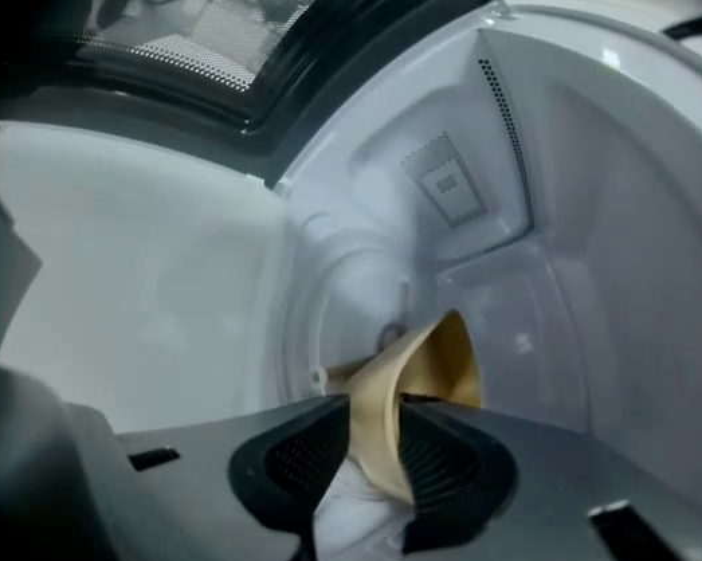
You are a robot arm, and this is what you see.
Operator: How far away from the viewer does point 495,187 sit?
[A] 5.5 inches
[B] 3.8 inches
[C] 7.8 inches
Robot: [C]
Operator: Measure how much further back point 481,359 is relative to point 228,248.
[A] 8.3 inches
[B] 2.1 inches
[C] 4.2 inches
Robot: [C]
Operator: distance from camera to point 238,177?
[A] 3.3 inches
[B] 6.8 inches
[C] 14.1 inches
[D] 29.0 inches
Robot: [B]
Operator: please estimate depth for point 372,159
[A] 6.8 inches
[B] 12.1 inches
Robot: [A]
